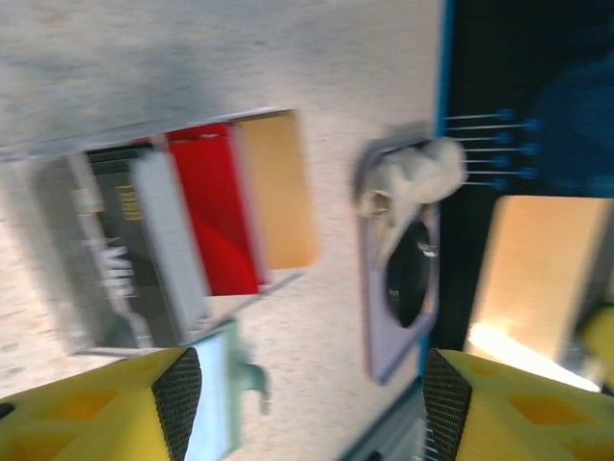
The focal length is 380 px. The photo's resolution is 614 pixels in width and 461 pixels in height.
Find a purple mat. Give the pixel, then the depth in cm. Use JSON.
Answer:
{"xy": [381, 335], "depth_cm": 48.7}

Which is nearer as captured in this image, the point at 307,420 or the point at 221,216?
the point at 221,216

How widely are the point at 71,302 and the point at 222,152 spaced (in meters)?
0.11

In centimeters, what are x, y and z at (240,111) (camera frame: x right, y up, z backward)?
(-4.7, 8.5, -26.7)

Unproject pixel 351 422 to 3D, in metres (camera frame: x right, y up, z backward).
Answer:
(0.054, -0.236, -0.458)

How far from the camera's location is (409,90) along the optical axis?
19.63 inches

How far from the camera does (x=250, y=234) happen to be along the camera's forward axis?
0.633 ft

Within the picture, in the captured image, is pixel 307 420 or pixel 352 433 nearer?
pixel 307 420

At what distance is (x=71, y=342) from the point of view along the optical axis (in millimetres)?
191

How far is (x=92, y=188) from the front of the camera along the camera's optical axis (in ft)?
0.51

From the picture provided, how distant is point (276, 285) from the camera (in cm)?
31.7

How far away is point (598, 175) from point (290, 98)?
1.587ft

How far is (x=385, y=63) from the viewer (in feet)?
1.44

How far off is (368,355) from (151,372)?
1.433ft

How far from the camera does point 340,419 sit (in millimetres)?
433

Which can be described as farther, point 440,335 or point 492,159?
point 440,335

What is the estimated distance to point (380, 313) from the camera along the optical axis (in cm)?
47.7

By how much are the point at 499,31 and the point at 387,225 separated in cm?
42.9
